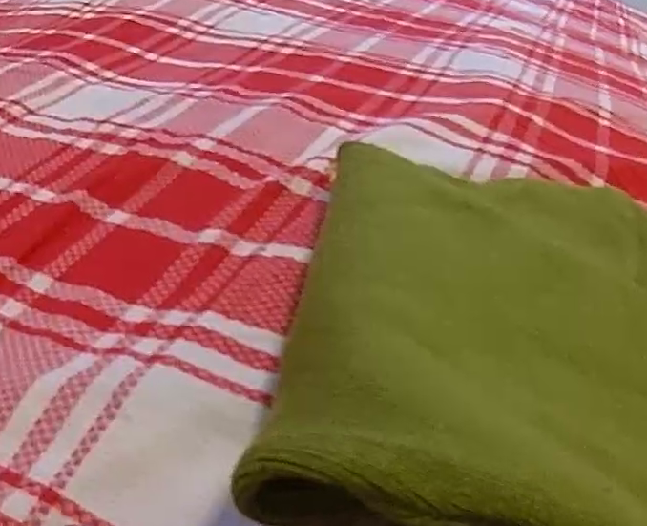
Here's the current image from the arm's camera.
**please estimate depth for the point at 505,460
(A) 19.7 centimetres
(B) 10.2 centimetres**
B

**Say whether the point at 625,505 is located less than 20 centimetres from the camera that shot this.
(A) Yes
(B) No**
A

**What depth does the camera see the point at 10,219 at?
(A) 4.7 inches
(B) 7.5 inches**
B

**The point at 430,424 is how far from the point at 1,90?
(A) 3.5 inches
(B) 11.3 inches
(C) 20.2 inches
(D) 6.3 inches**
B

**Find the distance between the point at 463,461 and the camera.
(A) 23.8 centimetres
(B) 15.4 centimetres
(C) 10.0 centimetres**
C

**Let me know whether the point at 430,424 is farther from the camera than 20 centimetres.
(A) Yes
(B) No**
B

